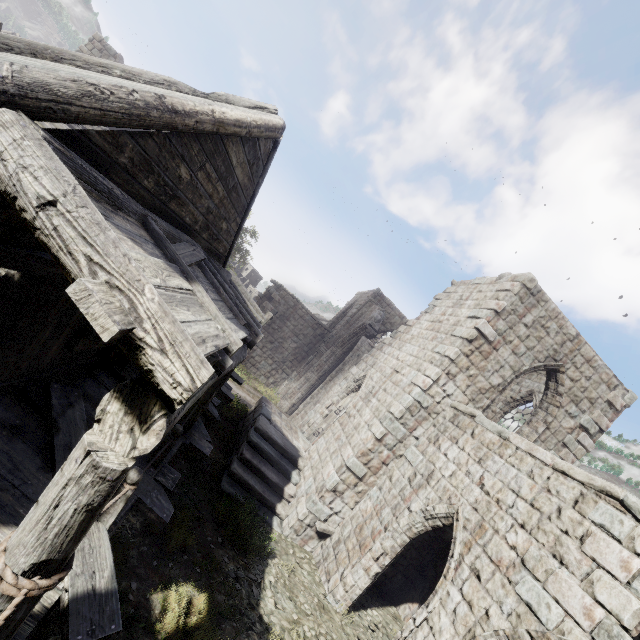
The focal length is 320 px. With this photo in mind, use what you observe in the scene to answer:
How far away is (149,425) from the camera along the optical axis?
2.54 metres

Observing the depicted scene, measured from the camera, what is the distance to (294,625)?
20.5 ft

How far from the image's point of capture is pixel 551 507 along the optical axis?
582 cm

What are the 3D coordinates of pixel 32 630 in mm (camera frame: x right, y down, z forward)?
(-2543, 2746, 2830)

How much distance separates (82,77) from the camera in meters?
2.84

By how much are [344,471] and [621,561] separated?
20.8ft

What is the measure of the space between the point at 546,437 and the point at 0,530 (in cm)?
1307

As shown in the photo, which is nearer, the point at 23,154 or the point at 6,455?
the point at 23,154

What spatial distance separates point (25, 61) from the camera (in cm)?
247

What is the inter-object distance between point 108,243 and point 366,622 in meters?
10.3

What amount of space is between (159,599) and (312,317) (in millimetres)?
19553

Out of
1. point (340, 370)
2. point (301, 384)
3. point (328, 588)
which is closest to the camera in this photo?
point (328, 588)

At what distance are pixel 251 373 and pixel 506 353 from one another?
57.2 ft

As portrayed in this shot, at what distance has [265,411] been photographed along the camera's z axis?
12.9m

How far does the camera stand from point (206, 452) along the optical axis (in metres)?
6.89

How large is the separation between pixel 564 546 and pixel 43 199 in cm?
809

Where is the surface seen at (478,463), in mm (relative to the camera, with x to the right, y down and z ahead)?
(3804, 3444, 7680)

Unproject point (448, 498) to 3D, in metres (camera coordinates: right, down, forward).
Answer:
(3.04, 4.23, 7.58)

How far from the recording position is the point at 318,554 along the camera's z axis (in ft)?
31.1

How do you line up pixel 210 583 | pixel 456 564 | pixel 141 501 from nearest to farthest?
pixel 141 501
pixel 210 583
pixel 456 564

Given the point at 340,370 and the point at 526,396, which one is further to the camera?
the point at 340,370

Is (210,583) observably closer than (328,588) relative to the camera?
Yes

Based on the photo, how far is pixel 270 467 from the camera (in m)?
10.9
